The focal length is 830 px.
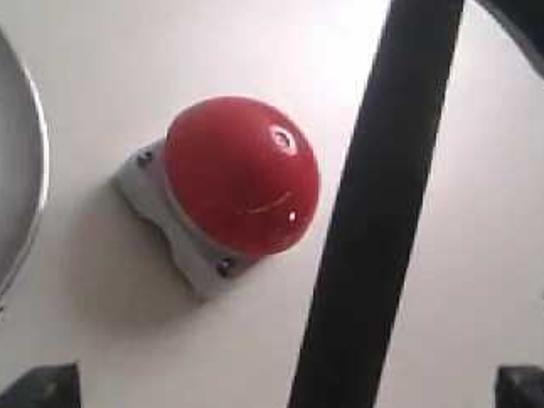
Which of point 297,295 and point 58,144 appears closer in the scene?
point 58,144

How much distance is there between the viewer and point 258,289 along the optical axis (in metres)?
0.46

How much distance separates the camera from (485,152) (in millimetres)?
636

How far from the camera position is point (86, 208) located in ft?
1.38

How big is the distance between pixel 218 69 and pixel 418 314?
19.8 cm

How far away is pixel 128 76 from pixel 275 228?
0.425ft

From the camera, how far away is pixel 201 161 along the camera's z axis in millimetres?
406

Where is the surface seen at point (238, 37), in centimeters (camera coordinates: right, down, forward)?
(-2.2, -10.7, 53.6)

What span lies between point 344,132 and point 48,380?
1.506 ft

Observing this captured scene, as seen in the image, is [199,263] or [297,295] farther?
[297,295]

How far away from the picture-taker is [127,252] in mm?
424

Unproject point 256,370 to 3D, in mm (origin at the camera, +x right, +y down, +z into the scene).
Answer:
(-8, 88, 438)

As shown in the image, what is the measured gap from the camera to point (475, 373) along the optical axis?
0.53m

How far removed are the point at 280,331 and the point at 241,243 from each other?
0.224ft

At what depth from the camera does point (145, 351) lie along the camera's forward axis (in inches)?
16.00

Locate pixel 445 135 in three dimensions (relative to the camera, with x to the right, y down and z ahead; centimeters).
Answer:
(12.9, -5.1, 61.6)

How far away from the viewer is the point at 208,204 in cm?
40.6

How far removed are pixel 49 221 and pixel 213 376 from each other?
0.11m

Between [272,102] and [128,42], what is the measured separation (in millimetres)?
99

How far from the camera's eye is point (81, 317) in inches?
15.55
